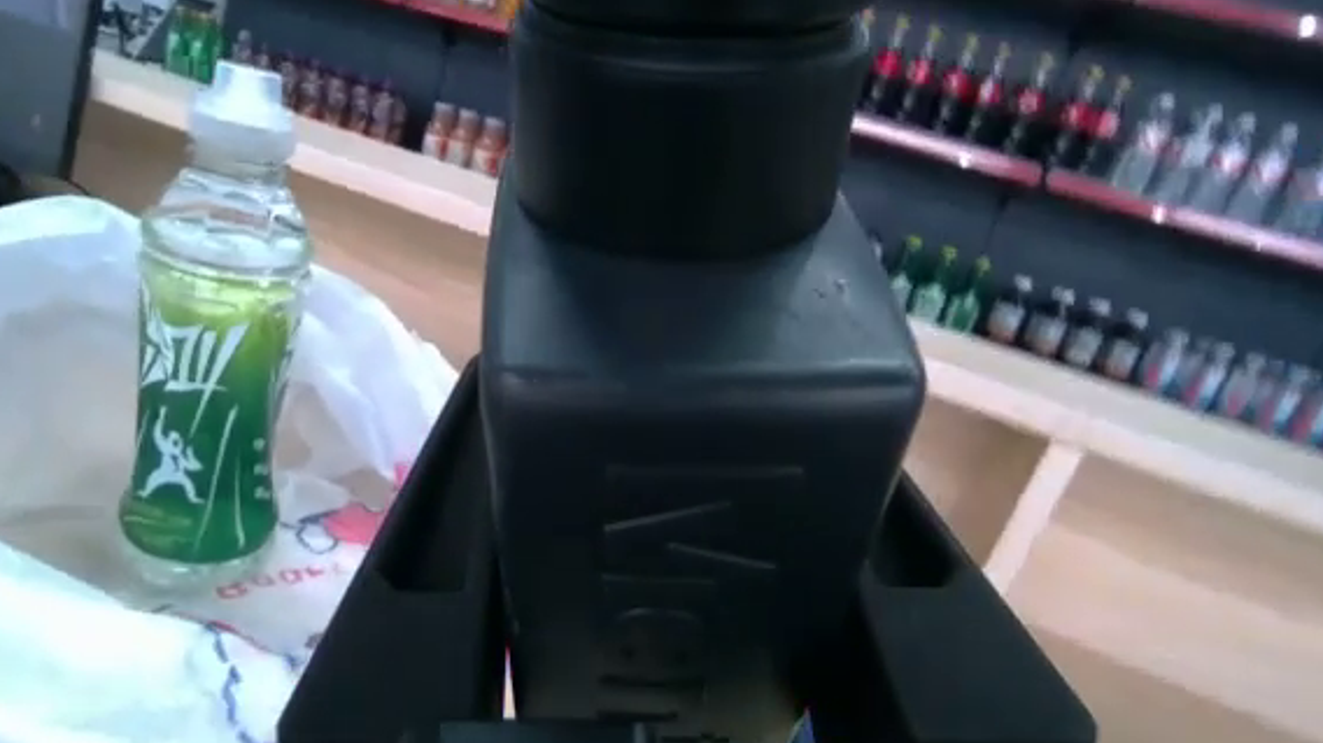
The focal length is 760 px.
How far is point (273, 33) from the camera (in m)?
2.163
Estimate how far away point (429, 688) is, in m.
0.069
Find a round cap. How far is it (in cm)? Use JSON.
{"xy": [241, 115], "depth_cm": 29.4}
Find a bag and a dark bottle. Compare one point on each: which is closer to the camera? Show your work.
Bag: pixel (22, 662), depth ≈ 25.2 cm
Dark bottle: pixel (958, 85), depth ≈ 185.6 cm
Comparison: 25.2 < 185.6
Closer: bag
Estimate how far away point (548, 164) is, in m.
0.068
